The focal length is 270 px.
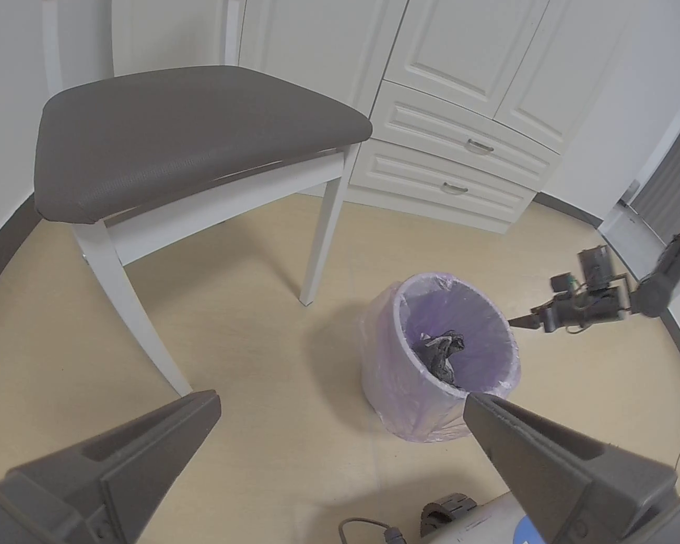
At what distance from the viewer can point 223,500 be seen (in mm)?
345

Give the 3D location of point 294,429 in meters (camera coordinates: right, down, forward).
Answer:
(-0.083, 0.293, 0.458)

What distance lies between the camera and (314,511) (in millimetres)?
370

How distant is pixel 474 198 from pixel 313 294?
776 mm

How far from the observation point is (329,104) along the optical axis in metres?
0.346

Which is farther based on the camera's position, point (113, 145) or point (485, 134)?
point (485, 134)

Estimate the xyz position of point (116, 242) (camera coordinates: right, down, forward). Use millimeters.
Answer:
(-189, -24, 188)

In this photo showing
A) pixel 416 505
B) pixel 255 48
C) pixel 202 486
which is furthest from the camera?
pixel 255 48

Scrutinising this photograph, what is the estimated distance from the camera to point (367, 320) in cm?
42.5

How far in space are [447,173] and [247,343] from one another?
0.848 meters

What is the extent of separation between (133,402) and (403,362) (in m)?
0.486

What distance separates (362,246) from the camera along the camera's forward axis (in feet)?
2.781

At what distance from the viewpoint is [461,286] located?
48.3 cm

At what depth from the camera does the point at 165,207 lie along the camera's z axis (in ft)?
0.671

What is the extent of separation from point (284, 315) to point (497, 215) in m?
0.988

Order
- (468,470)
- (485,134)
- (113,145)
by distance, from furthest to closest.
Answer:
1. (485,134)
2. (468,470)
3. (113,145)

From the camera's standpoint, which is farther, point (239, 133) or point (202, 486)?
point (202, 486)

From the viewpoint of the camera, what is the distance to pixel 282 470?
40.6 cm

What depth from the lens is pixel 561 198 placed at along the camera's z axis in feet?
5.364

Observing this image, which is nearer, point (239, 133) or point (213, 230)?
point (239, 133)

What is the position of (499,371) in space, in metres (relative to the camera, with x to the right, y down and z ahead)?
(0.256, 0.162, 0.386)

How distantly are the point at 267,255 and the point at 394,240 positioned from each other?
0.427 metres

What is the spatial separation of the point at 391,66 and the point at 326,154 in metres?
0.521
